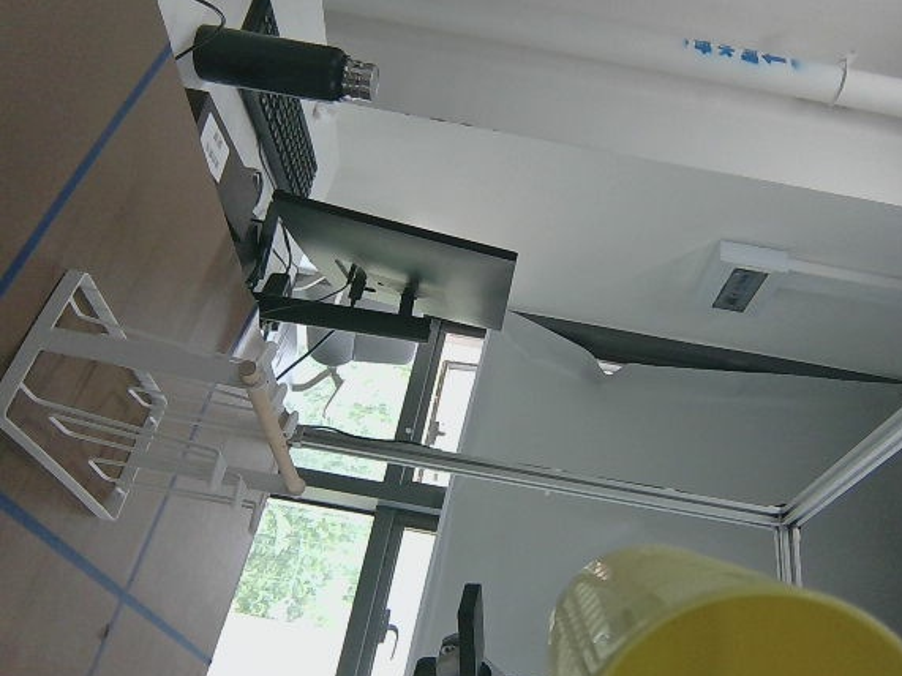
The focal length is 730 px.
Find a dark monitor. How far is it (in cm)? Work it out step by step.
Location: (454, 278)
Opposite edges: (296, 240), (508, 296)
Size in pixels = sqrt((508 - 296)^2 + (296 - 240)^2) = 219 px
True size: about 31.6 cm
Depth = focal length * true size / size in pixels = 730 * 31.6 / 219 = 105.3 cm
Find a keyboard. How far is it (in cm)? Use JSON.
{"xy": [275, 112], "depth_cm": 119.0}
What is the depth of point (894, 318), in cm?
277.2
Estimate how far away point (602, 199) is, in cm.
245.3
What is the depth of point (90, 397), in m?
0.645
